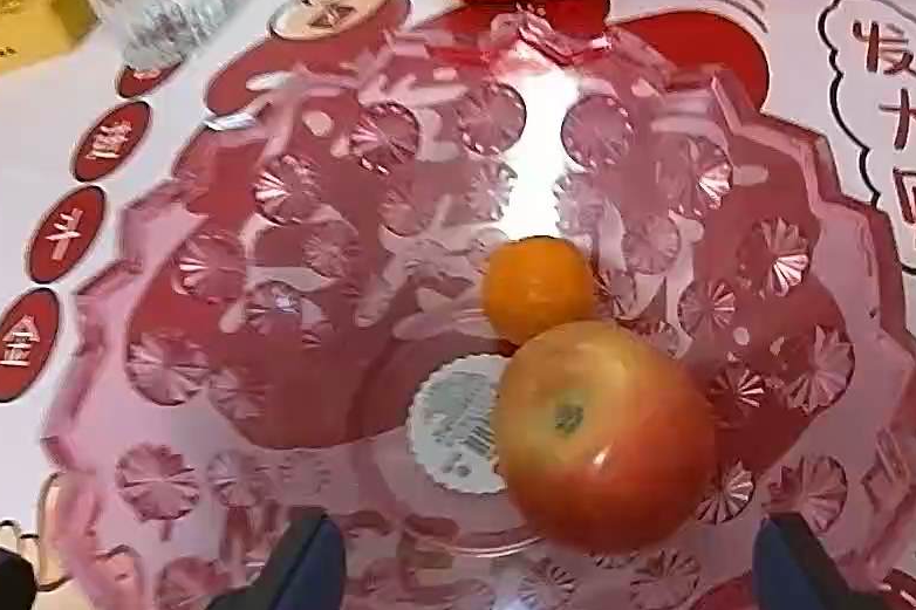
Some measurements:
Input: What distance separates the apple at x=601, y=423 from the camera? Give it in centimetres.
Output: 19.3
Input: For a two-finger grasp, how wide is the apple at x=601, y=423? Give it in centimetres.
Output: 6.7
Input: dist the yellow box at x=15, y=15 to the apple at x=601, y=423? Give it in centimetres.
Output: 51.2
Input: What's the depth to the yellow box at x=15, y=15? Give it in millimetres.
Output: 376
